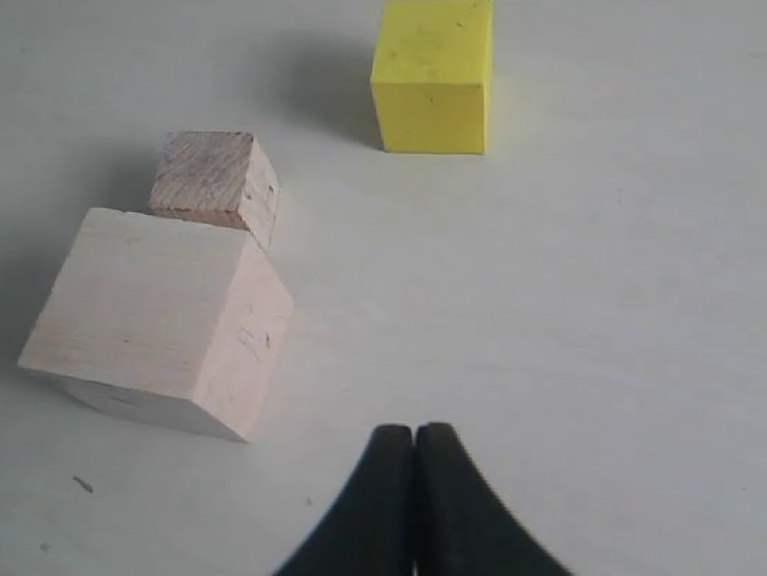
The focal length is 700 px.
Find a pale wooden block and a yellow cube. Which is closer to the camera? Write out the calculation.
Pale wooden block: at (160, 327), depth ~ 29.7 cm
Yellow cube: at (430, 79), depth ~ 36.4 cm
Depths: 29.7 < 36.4
Answer: pale wooden block
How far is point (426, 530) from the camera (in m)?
0.090
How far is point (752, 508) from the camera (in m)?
0.312
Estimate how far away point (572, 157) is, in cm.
40.5
